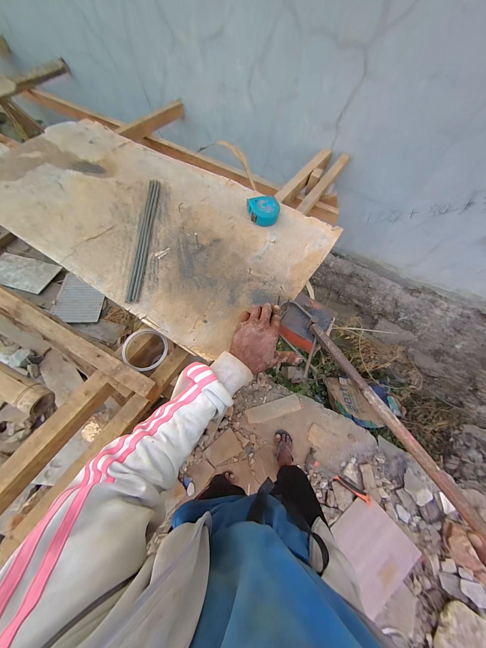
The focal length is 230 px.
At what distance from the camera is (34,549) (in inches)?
7.77

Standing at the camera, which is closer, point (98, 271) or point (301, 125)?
point (98, 271)

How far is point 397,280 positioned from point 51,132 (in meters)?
1.681

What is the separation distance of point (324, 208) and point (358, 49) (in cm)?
45.4

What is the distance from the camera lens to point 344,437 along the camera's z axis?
1.310m

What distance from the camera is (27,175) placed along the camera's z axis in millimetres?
682

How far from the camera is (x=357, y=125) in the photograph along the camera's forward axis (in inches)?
34.07

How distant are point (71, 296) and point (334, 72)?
1942 mm

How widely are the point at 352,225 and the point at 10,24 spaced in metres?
2.247

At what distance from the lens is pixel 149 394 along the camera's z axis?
432 mm

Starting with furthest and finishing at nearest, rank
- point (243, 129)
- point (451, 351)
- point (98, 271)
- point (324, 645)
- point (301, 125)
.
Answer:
point (451, 351) > point (243, 129) > point (301, 125) > point (98, 271) > point (324, 645)

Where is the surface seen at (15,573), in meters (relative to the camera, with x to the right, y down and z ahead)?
(-0.182, 0.199, 0.181)

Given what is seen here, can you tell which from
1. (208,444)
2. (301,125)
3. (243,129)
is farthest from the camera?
(208,444)

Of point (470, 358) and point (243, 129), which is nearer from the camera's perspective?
point (243, 129)

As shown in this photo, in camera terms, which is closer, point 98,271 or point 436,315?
point 98,271

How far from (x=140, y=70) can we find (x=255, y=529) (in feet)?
5.838

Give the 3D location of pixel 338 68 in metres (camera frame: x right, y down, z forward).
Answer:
(0.325, -0.874, 0.777)

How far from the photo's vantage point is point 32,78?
124.8 centimetres

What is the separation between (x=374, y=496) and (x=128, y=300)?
1.465 m

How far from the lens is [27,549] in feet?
0.641

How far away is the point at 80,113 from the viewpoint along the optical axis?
4.076 feet

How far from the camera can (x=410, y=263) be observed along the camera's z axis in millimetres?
1199

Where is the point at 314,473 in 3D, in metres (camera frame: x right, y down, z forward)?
(0.384, 0.798, 1.214)
